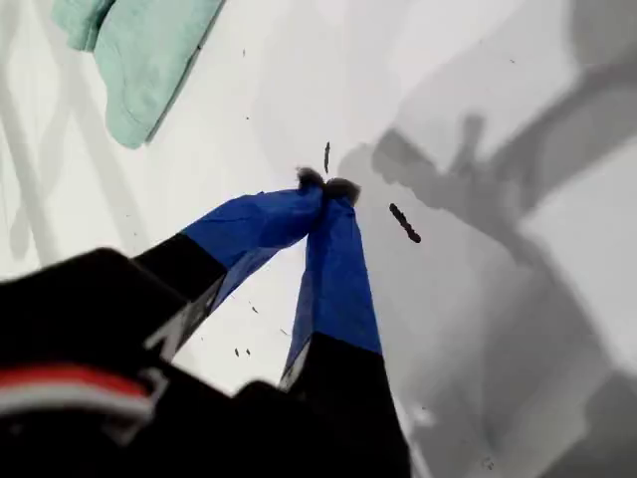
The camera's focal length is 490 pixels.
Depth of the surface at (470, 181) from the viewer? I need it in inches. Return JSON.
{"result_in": 5.5}
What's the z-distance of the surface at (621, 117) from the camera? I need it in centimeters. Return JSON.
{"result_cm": 11.3}
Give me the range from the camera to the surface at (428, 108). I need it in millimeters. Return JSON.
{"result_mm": 143}
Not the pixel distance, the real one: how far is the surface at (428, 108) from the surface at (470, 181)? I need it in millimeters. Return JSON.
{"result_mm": 25}
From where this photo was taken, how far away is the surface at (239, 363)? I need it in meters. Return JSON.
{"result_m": 0.230}
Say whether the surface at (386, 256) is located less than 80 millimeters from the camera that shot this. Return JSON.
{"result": false}
